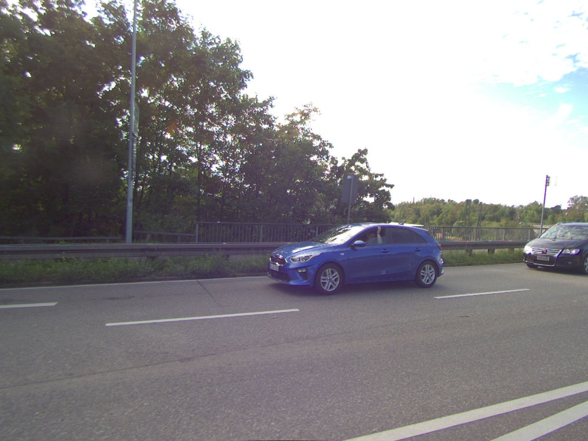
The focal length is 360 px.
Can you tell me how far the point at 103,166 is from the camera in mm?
12514

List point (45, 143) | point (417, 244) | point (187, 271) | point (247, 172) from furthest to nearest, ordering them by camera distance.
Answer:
point (247, 172), point (45, 143), point (187, 271), point (417, 244)

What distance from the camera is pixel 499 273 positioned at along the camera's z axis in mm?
10644

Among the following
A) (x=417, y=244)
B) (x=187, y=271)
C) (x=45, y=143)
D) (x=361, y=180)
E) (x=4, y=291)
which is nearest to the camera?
(x=4, y=291)

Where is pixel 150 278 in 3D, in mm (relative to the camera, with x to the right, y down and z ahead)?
(-3402, 1323, 8484)

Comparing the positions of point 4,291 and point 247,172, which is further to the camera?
point 247,172

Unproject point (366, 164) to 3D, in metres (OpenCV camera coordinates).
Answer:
(4.06, -2.99, 20.24)

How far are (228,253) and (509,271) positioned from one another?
833 centimetres

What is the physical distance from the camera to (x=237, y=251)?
33.0ft

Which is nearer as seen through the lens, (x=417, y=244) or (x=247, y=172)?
(x=417, y=244)

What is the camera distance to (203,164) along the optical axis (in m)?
15.4

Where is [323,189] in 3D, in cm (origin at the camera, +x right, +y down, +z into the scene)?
(121, -123, 1496)

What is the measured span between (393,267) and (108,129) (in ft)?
32.7

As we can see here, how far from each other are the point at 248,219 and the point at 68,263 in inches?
303

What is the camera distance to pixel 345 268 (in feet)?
24.3

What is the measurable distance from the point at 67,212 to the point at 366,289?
12.0 m

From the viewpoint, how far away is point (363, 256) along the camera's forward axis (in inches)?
301

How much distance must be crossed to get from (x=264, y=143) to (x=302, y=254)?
24.9 ft

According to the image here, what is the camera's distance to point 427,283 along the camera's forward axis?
8.50m

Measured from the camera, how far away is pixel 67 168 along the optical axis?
12.6 metres

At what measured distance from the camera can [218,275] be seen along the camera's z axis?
9.22 meters

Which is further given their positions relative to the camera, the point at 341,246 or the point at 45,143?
the point at 45,143

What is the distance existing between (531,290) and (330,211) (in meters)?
12.5
